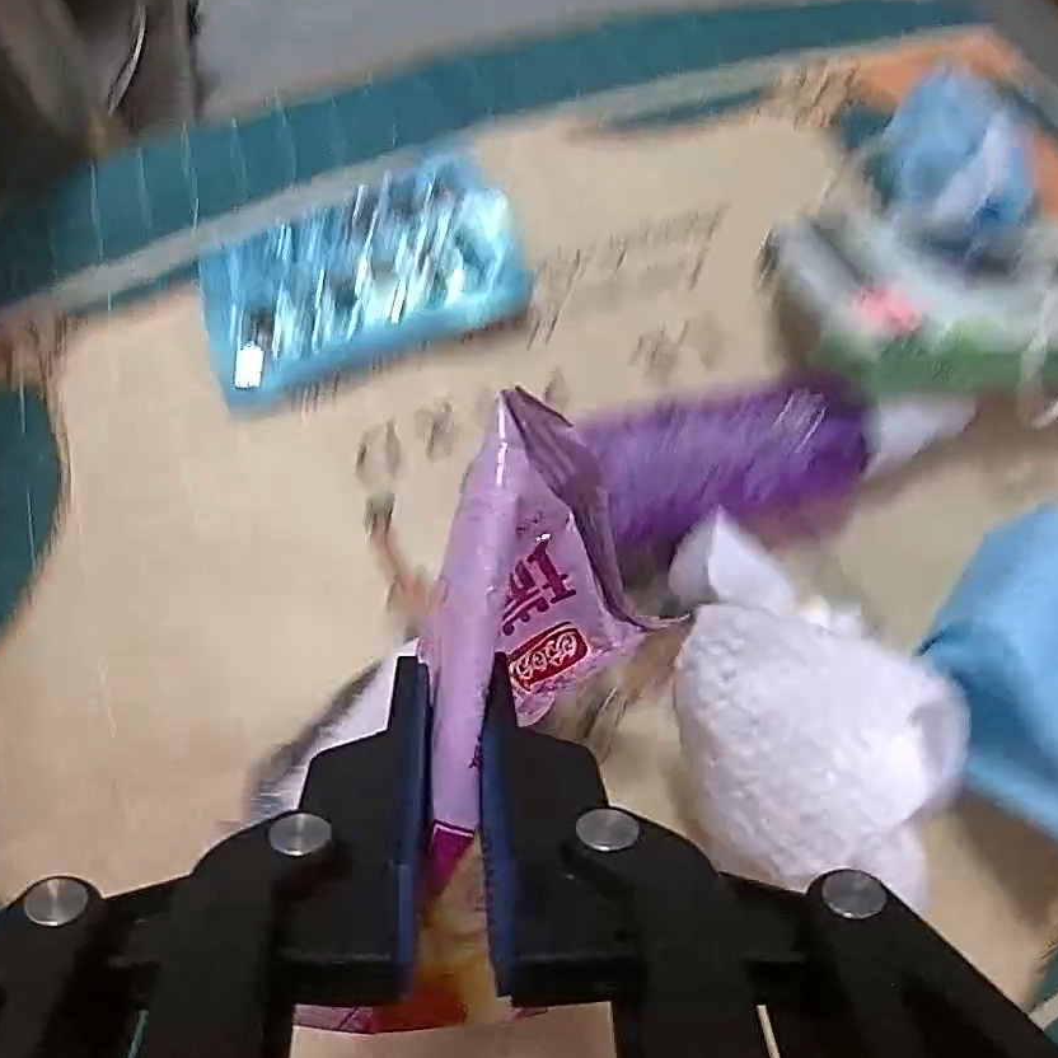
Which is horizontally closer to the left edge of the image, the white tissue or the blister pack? the blister pack
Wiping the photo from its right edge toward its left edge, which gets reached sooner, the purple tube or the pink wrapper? the purple tube
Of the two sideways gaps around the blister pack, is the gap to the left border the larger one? no
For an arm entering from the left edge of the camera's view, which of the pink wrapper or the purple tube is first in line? the pink wrapper
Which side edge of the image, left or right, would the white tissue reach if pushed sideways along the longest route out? left
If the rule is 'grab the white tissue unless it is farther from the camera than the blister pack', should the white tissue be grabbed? yes
